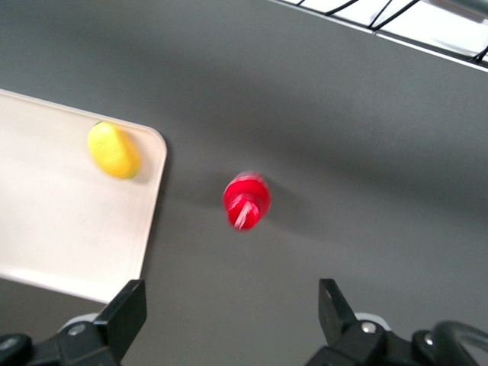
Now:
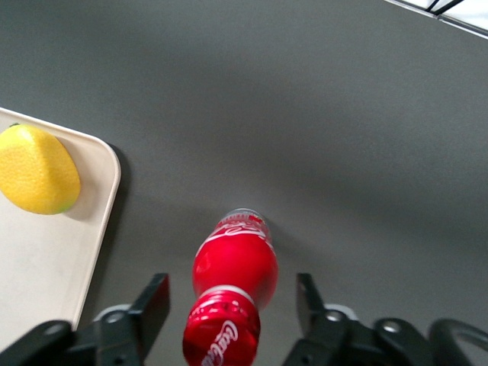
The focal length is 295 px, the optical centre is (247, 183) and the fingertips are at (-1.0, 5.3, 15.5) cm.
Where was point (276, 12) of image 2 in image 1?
[263, 35]
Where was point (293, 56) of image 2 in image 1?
[278, 65]
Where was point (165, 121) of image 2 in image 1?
[193, 114]
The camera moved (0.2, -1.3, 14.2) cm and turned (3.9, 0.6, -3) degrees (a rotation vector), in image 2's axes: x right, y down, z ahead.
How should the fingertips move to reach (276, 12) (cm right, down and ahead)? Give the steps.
Match in image 1: (263, 35)
Lens distortion: small
With the camera's turn undone = (263, 35) rotated by (-3.9, -0.6, 3) degrees = (266, 60)
Parallax in y = 60 - 12 = 48 px
Pixels from centre = 60 - 183 = -123 px
Depth = (focal length · move down - pixels from centre · move ahead) / parallax = (295 · (-1.3) - (-123) · 14.2) / 48 = (-383.5 - (-1746.6)) / 48 = 1363.1 / 48 = 28.4 cm
Right of the camera ≈ 2.8 cm
Down from the camera ≈ -16.6 cm
From the fingertips = (right, down, depth) - fingertips = (2.8, -16.6, 28.4) - (-1.0, 5.3, 15.5) = (3.8, -21.9, 12.9) cm
Would the fingertips close on that exact spot? no
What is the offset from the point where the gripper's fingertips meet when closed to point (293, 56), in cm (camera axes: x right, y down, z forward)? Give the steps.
Match in image 1: (278, 65)
Lens distortion: small
With the camera's turn undone = (278, 65) rotated by (-3.9, -0.6, 3) degrees = (280, 89)
Parallax in y = 89 - 56 = 33 px
Pixels from centre = 89 - 183 = -94 px
Depth = (focal length · move down - pixels from centre · move ahead) / parallax = (295 · (-1.3) - (-94) · 14.2) / 33 = (-383.5 - (-1334.8)) / 33 = 951.3 / 33 = 28.8 cm
Right of the camera = (x - centre x) · depth / focal length = (293 - 247) · 28.8 / 295 = 4.5 cm
Down from the camera = (y - centre y) · depth / focal length = (56 - 183) · 28.8 / 295 = -12.4 cm
From the fingertips = (right, down, depth) - fingertips = (4.5, -12.4, 28.8) - (-1.0, 5.3, 15.5) = (5.5, -17.7, 13.3) cm
Would the fingertips close on that exact spot? no
